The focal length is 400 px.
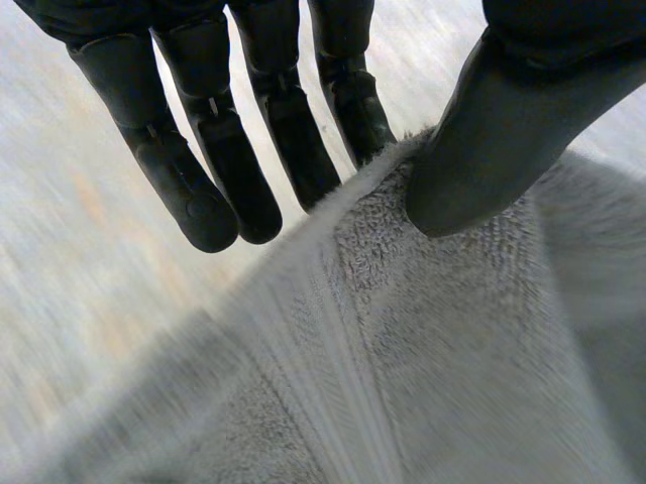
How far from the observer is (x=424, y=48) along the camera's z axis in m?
0.684

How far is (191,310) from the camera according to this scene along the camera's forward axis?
0.497 meters

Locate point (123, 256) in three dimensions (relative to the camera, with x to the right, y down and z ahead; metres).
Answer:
(-0.257, 0.014, 0.506)

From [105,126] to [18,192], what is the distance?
13.9 cm

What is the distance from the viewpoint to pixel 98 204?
51.9 cm

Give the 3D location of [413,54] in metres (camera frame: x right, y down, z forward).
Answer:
(0.154, -0.328, 0.678)

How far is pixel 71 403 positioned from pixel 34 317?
0.113 m

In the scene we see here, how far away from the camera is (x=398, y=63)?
66.8 cm

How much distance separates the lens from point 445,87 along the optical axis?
662 millimetres

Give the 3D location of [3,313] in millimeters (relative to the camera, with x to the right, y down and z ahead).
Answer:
(-381, 81, 467)

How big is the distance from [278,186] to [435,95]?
12.28 inches

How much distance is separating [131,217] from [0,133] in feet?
0.686

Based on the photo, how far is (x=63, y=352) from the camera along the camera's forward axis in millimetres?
464

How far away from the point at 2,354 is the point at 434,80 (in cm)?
72.0

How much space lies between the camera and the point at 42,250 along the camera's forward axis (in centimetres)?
49.2

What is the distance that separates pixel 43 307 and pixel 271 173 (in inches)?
13.04

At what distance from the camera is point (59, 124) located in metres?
0.541

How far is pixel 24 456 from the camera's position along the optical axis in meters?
0.432
